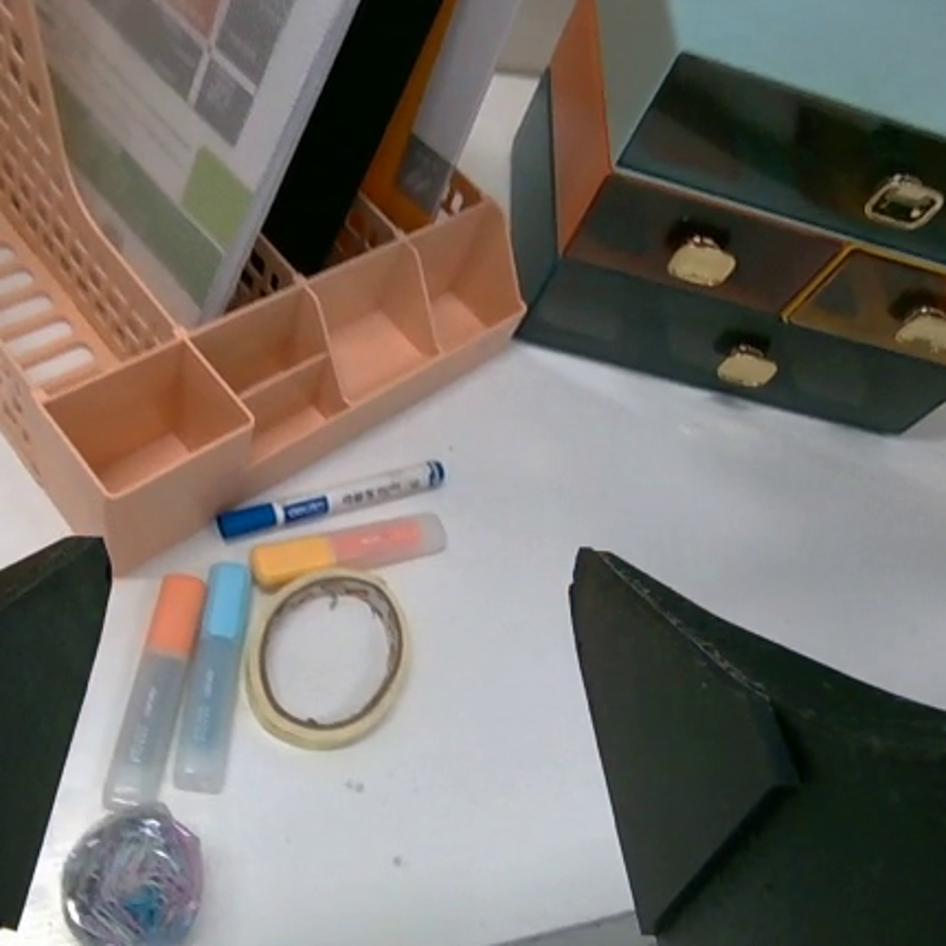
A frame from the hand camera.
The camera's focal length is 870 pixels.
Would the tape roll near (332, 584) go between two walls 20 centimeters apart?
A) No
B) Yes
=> B
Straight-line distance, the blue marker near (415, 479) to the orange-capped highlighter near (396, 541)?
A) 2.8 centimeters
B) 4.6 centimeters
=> B
